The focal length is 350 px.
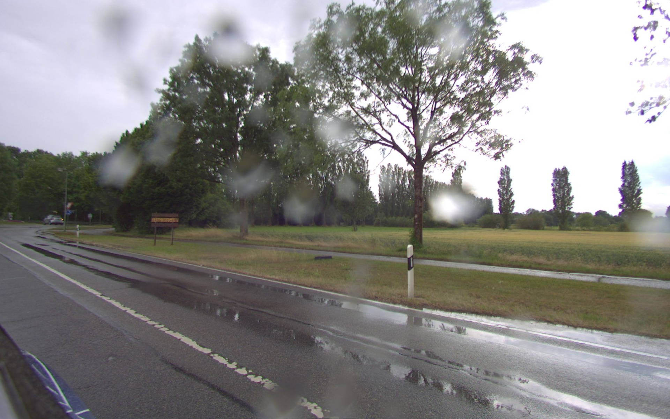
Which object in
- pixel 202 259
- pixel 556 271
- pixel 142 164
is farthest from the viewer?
pixel 142 164

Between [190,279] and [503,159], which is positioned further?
[190,279]

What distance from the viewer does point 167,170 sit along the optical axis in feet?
86.5

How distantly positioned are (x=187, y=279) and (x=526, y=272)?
27784 mm

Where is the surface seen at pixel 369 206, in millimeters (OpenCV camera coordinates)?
(7177, -408, 63106)

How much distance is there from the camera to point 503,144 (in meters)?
15.0

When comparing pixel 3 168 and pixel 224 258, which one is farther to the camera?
pixel 3 168

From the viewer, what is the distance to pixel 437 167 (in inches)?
841

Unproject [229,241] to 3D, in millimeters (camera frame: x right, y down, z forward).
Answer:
(-7141, 2287, 24674)

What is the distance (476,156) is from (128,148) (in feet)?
98.6

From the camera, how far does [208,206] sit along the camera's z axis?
69.6 meters

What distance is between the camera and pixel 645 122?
37.1 feet

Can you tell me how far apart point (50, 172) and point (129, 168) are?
51731 mm

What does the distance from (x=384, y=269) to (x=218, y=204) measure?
6260cm

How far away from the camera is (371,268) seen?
38.6 feet

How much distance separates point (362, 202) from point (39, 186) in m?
59.9

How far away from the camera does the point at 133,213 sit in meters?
34.6

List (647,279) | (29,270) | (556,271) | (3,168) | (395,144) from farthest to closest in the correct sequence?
(3,168), (395,144), (556,271), (647,279), (29,270)

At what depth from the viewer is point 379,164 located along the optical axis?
1904 centimetres

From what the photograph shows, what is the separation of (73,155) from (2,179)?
3131 centimetres

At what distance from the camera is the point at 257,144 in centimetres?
2234

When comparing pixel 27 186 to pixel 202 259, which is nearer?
pixel 202 259

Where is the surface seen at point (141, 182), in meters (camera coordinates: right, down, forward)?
(-16.35, -2.22, 30.26)
